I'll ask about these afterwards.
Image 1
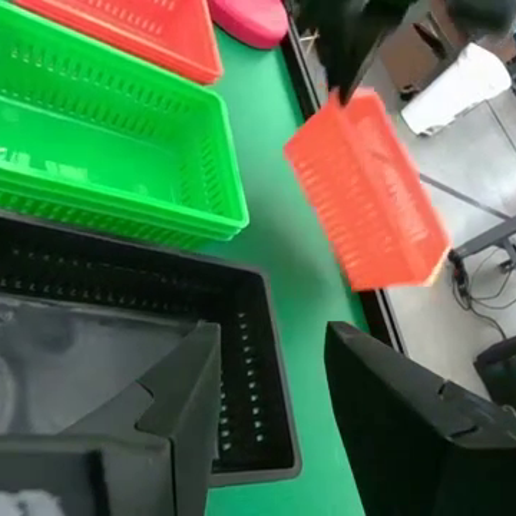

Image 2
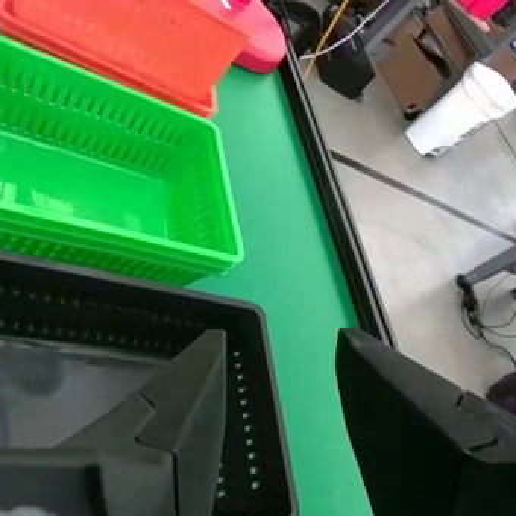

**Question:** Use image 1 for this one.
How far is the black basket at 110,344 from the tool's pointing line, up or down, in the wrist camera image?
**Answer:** Down: 78 mm.

